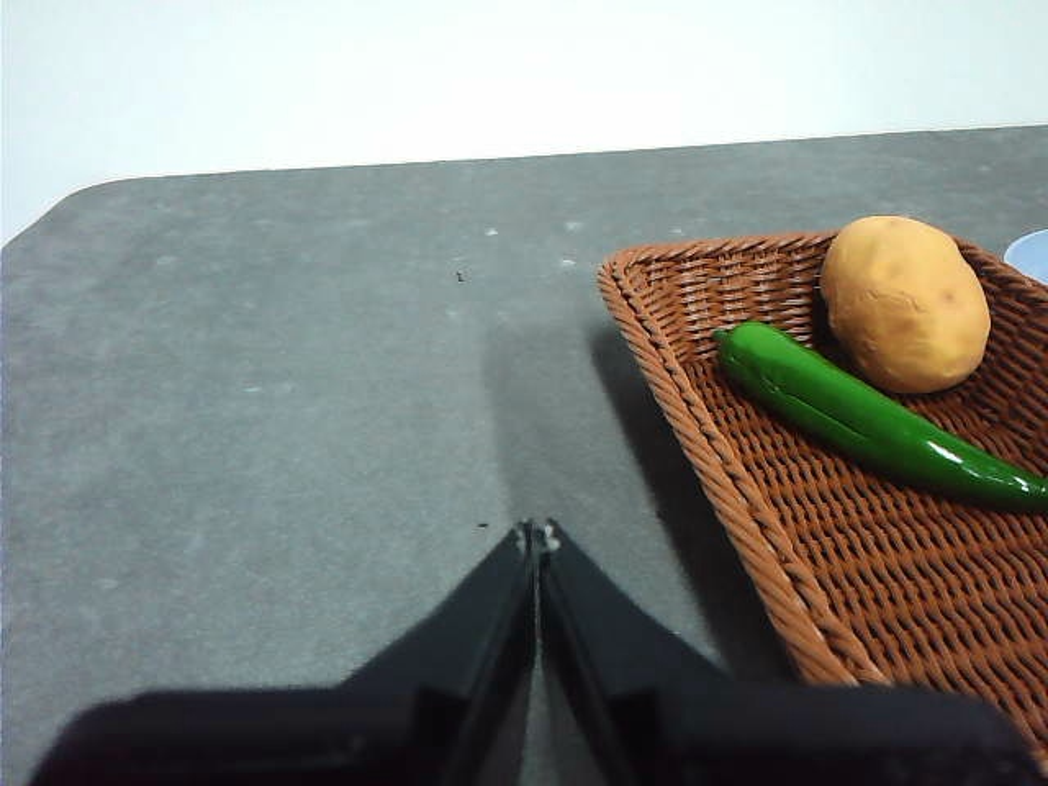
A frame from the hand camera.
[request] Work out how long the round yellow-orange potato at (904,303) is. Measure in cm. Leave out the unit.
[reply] 9.2
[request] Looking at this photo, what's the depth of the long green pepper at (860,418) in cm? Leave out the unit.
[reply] 30.4
